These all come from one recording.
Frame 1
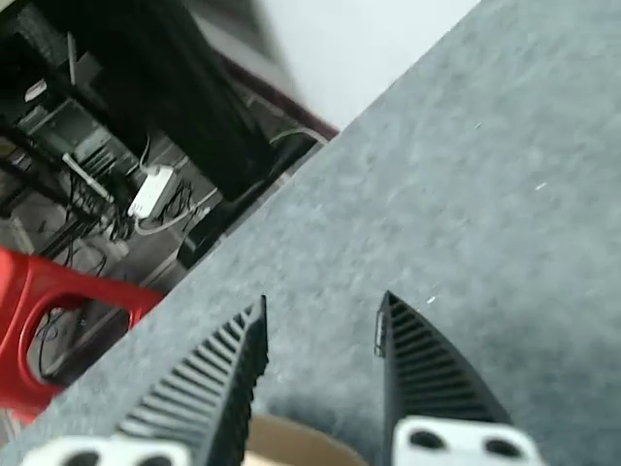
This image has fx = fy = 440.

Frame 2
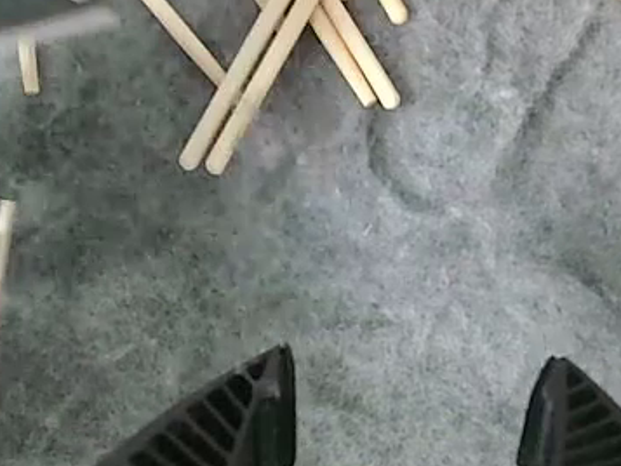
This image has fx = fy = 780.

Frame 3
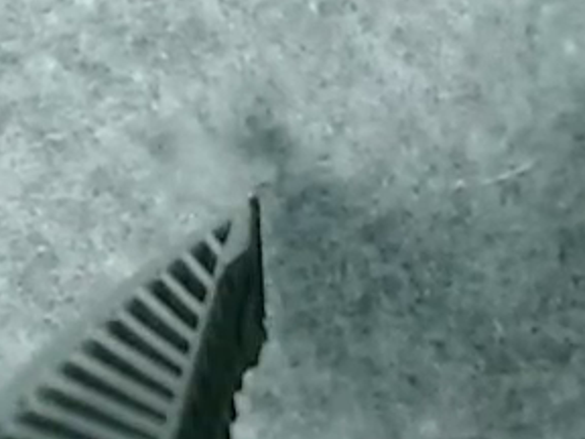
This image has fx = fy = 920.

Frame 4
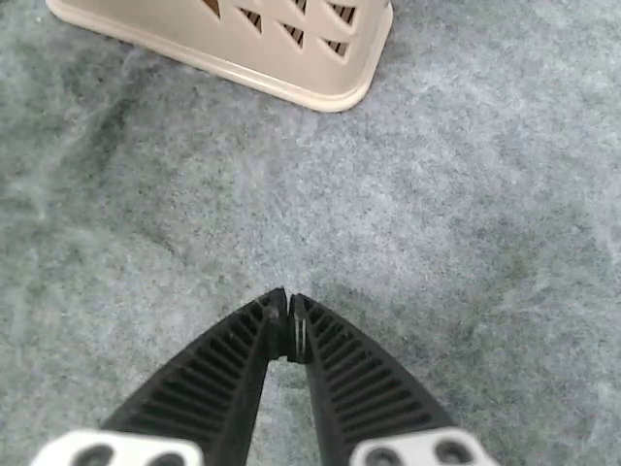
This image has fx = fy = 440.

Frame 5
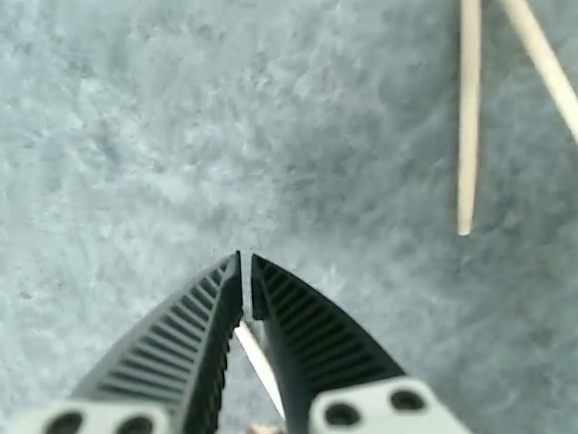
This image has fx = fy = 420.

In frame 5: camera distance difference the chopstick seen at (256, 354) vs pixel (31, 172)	2.6 centimeters.
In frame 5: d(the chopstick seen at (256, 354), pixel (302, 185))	7.5 centimeters.
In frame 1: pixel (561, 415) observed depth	18.5 centimeters.
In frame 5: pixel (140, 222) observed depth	15.6 centimeters.
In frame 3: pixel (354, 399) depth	13.9 centimeters.
